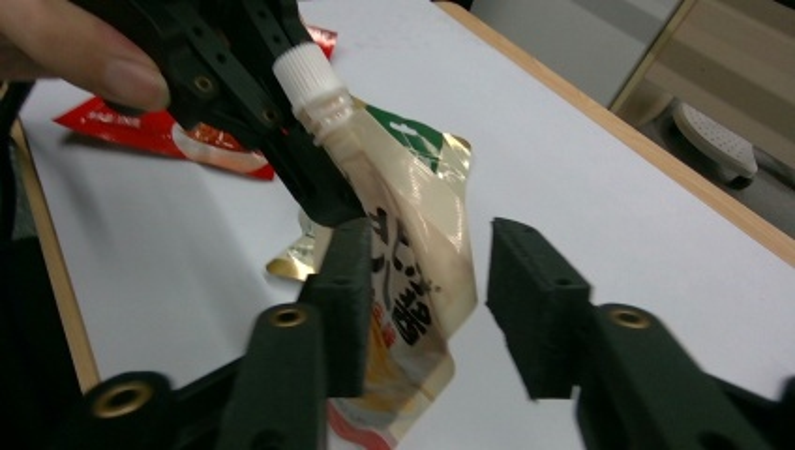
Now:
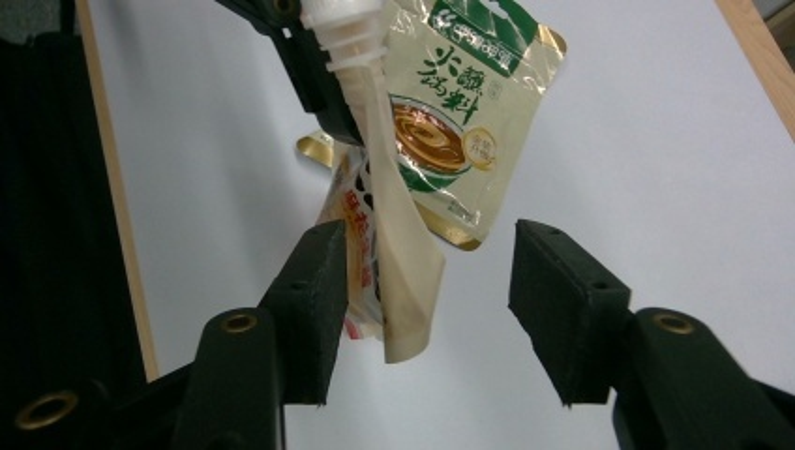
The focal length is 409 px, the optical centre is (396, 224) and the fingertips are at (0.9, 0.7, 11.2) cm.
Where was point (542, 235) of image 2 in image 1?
[516, 233]
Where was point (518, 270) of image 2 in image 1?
[494, 268]
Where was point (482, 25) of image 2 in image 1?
[399, 143]
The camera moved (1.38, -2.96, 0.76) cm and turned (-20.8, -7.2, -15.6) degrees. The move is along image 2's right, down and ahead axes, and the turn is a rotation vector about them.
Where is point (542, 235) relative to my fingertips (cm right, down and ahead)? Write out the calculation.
Same point in image 1: (516, 233)
Lens distortion: small
Without the rotation = (516, 233) rotated by (20.8, 7.2, 15.6) degrees = (595, 121)
Shift in y = 121 - 235 = -114 px
Pixels from centre = 121 - 224 = -103 px
Depth = (focal length * move down - pixels from centre * move ahead) / shift = (409 * (-2.96) - (-103) * 0.76) / (-114) = (-1210.64 - (-78.28)) / (-114) = -1132.36 / (-114) = 9.9 cm
Right of the camera = (x - centre x) * depth / focal length = (542 - 396) * 9.9 / 409 = 3.5 cm
Down from the camera = (y - centre y) * depth / focal length = (235 - 224) * 9.9 / 409 = 0.3 cm
Offset = (right, down, depth) - fingertips = (3.5, 0.3, 9.9) - (0.9, 0.7, 11.2) = (2.6, -0.4, -1.3) cm
Would the fingertips close on that exact spot? maybe
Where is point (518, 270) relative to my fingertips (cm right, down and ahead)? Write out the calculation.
Same point in image 1: (494, 268)
Lens distortion: small
Without the rotation = (494, 268) rotated by (20.8, 7.2, 15.6) degrees = (557, 152)
Shift in y = 152 - 270 = -118 px
Pixels from centre = 152 - 224 = -72 px
Depth = (focal length * move down - pixels from centre * move ahead) / shift = (409 * (-2.96) - (-72) * 0.76) / (-118) = (-1210.64 - (-54.72)) / (-118) = -1155.92 / (-118) = 9.8 cm
Right of the camera = (x - centre x) * depth / focal length = (518 - 396) * 9.8 / 409 = 2.9 cm
Down from the camera = (y - centre y) * depth / focal length = (270 - 224) * 9.8 / 409 = 1.1 cm
Offset = (right, down, depth) - fingertips = (2.9, 1.1, 9.8) - (0.9, 0.7, 11.2) = (2.0, 0.4, -1.4) cm
Would the fingertips close on that exact spot? maybe
